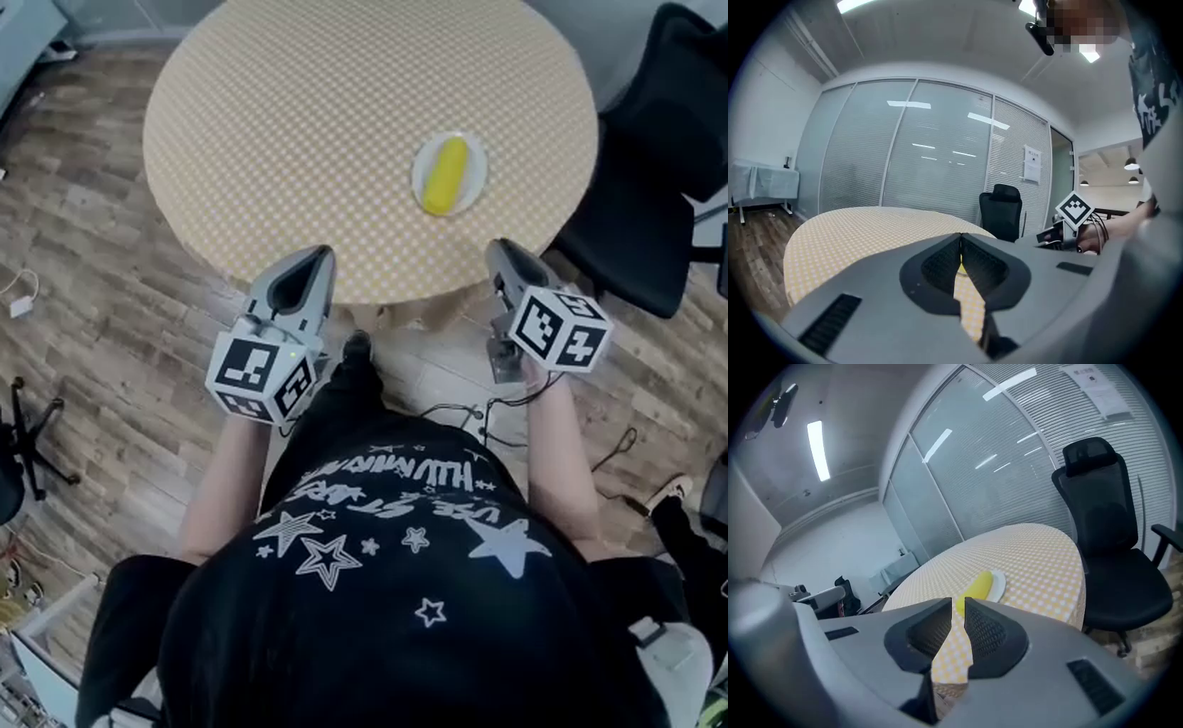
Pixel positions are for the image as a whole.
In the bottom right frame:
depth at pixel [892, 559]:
271.2 cm.
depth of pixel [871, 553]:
238.6 cm.
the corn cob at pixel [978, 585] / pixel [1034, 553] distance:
23.9 cm.
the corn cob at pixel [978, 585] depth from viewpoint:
27.1 cm.
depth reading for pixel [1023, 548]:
40.2 cm.
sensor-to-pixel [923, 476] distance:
123.4 cm.
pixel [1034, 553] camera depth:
33.1 cm.
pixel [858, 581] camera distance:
209.1 cm.
